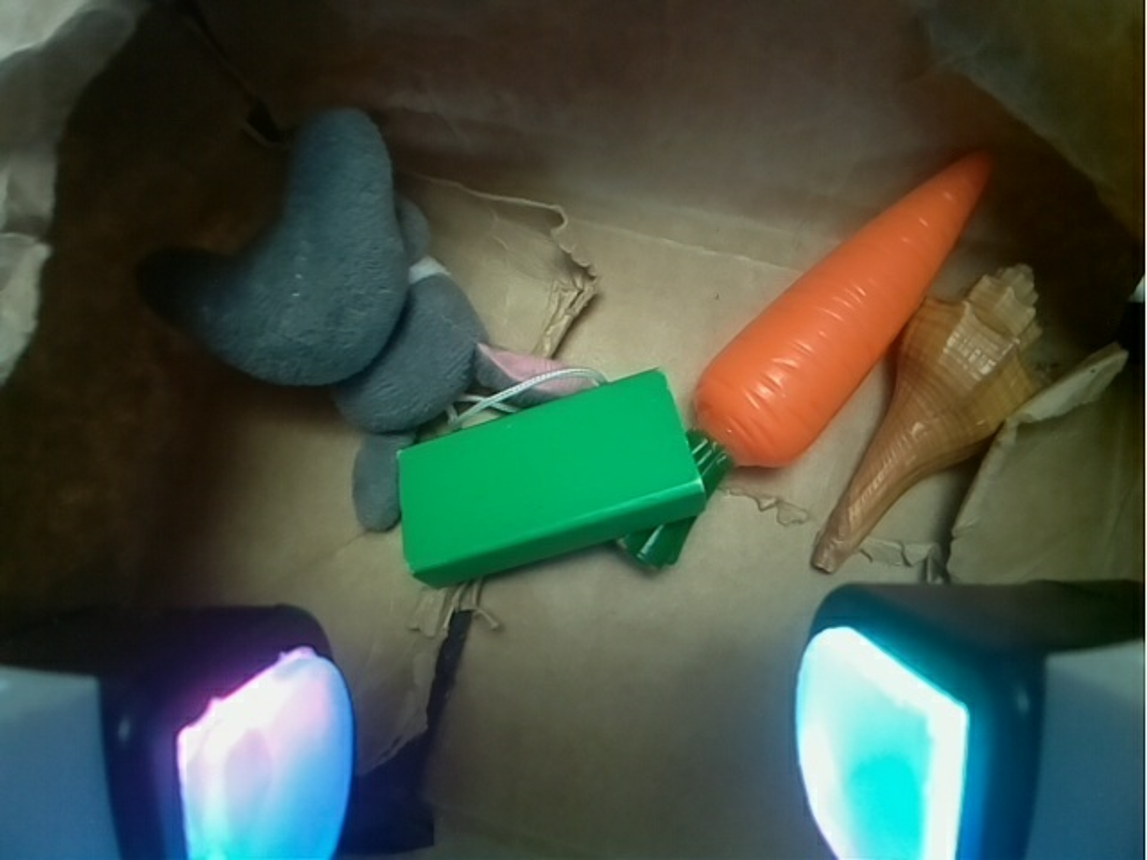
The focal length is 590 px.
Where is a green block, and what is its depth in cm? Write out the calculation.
Pixel: (592, 466)
Edges: (404, 528), (685, 438)
Size in the image = sqrt((685 - 404)^2 + (528 - 438)^2) = 295 px
Actual size: about 5.9 cm
Distance = focal length * actual size / size in the image = 590 * 5.9 / 295 = 11.8 cm
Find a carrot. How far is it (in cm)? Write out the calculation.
Pixel: (785, 375)
Edges: (817, 265), (891, 339)
Size in the image = sqrt((891 - 817)^2 + (339 - 265)^2) = 105 px
Actual size: about 2.3 cm
Distance = focal length * actual size / size in the image = 590 * 2.3 / 105 = 12.9 cm
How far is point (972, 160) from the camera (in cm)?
12.5
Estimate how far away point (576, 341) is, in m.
0.15
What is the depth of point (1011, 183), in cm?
12.5
